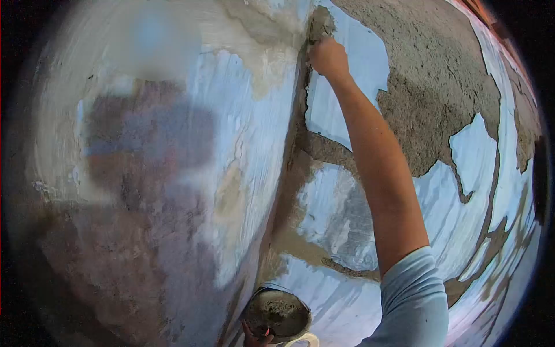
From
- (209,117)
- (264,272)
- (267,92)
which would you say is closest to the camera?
(209,117)

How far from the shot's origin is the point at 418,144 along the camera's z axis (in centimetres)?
38.9

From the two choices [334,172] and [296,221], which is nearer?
[334,172]

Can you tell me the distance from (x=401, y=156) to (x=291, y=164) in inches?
13.01

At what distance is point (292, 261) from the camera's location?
1.967ft

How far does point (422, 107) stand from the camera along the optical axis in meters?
0.362

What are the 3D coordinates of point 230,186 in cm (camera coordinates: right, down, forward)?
(-5.7, 0.7, 22.1)

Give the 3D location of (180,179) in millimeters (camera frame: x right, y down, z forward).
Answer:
(-76, -1, 127)

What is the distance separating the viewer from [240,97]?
0.577 feet

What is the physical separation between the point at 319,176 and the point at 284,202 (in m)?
0.139

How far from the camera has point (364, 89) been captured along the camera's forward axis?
0.409m

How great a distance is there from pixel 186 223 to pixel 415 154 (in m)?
0.570

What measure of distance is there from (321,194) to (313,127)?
0.640 feet

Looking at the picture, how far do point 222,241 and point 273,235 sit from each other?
36.3cm

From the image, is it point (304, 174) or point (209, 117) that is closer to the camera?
point (209, 117)

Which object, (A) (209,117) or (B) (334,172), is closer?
(A) (209,117)

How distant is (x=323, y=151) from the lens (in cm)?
48.4

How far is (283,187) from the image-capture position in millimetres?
542

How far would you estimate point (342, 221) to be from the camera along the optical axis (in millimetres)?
515

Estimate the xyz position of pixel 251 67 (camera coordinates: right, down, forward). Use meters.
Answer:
(-0.028, -0.130, 0.172)

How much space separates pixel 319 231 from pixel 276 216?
0.486 ft

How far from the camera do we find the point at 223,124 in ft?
0.543

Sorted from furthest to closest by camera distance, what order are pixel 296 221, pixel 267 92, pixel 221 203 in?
pixel 296 221 → pixel 267 92 → pixel 221 203
